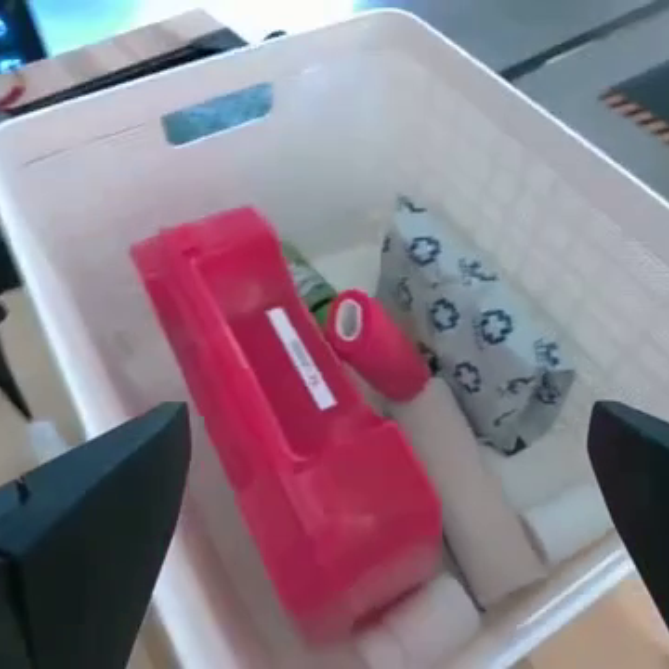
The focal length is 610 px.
Prompt: How far does the camera sit from the red case at (283, 446)?
a. 11 in b. 20 in
Response: a

Prompt: quick check: the red case at (283, 446) left or right of the tool tip
a. left b. right
Response: a

